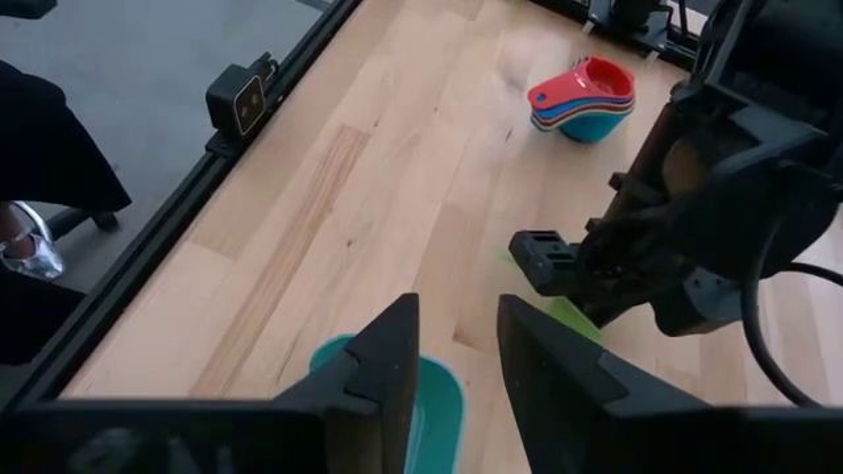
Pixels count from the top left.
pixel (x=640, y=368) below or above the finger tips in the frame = Below.
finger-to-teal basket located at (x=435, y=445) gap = 0.22 metres.
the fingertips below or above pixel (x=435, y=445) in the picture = Above.
